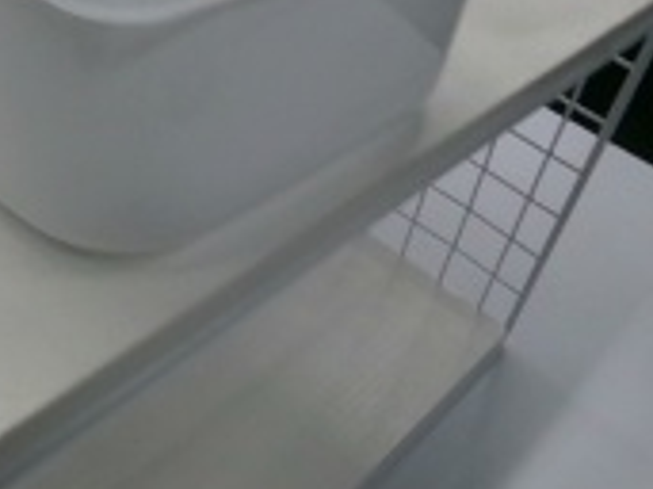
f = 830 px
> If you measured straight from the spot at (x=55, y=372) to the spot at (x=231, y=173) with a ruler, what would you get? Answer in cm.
~5.0 cm
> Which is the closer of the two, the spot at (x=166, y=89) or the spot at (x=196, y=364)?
It's the spot at (x=166, y=89).
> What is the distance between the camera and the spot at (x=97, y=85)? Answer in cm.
Looks like 13.0 cm.
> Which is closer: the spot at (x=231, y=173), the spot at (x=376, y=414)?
That's the spot at (x=231, y=173).
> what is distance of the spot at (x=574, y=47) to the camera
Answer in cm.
The depth is 24.2 cm.
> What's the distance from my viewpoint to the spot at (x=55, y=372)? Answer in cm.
Somewhere near 13.5 cm.
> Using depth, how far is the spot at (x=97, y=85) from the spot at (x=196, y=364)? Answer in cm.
Somewhere around 25.2 cm.
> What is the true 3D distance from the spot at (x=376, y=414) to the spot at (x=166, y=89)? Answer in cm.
Straight line: 25.8 cm.
